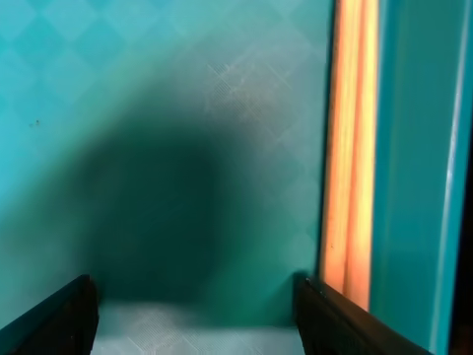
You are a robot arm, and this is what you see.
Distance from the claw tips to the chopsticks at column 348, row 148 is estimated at 6 cm.
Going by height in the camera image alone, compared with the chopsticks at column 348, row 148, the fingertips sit lower.
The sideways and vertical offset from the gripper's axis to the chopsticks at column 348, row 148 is 4 cm right and 4 cm up.
